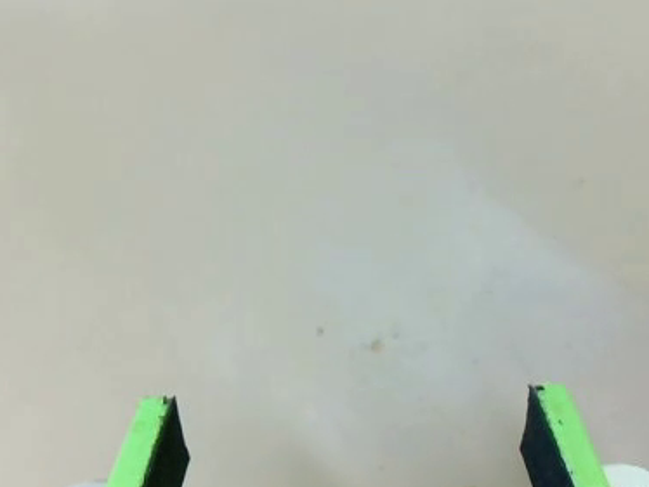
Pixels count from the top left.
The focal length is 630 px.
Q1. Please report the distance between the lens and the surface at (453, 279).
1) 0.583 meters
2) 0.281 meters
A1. 2)

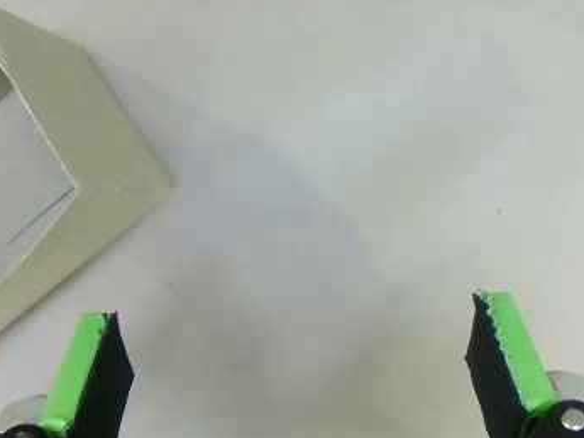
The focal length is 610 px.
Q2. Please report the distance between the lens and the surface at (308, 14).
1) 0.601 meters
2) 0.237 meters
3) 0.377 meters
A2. 2)

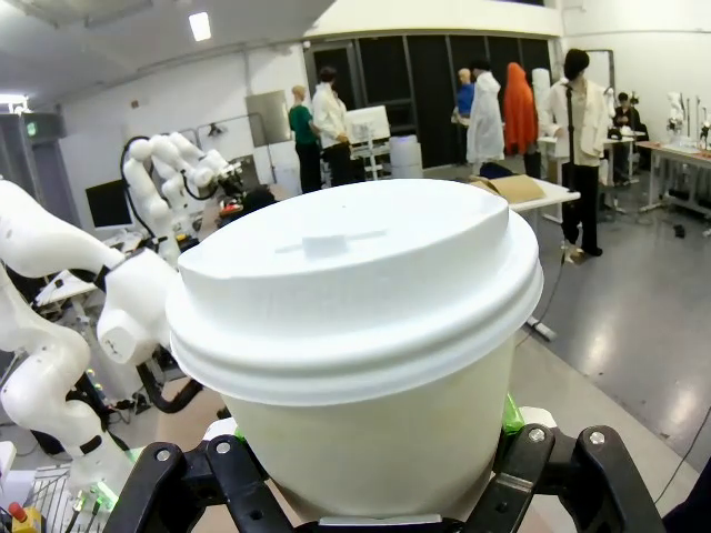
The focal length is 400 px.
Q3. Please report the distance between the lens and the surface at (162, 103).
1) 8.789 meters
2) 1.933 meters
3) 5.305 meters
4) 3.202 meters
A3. 3)

